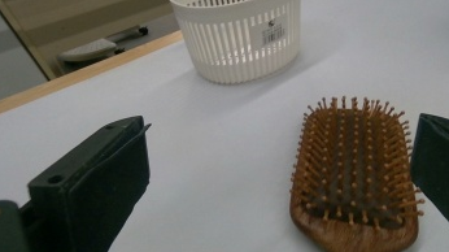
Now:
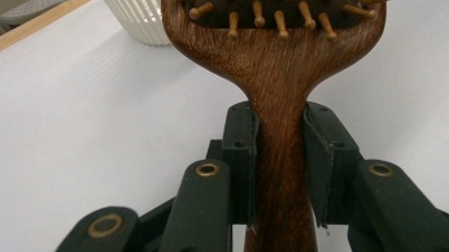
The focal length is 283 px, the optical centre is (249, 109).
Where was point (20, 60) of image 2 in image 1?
[108, 84]
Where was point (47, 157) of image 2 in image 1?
hidden
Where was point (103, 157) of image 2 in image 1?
[175, 158]
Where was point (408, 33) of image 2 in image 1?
[419, 93]
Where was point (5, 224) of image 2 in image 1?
hidden
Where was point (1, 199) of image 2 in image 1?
hidden
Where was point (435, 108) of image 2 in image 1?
hidden
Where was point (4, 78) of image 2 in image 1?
[95, 95]
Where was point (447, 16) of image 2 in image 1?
out of view
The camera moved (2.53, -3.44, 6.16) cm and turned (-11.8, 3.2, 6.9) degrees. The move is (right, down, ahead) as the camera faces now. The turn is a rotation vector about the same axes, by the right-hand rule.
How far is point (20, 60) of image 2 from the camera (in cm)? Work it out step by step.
In image 1: (108, 84)
Lens distortion: small
Corrected for the turn = (108, 84) rotated by (11.8, -3.2, -6.9) degrees = (77, 41)
Parallax in x = 77 - 20 = 57 px
Pixels from centre = 77 - 249 = -172 px
Depth = (focal length * move right - pixels from centre * move ahead) / parallax = (283 * 2.53 - (-172) * 6.16) / 57 = (715.99 - (-1059.52)) / 57 = 1775.51 / 57 = 31.1 cm
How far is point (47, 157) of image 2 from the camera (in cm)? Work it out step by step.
In image 1: hidden, so can't triangulate
Depth by eye ≈ 21.5 cm
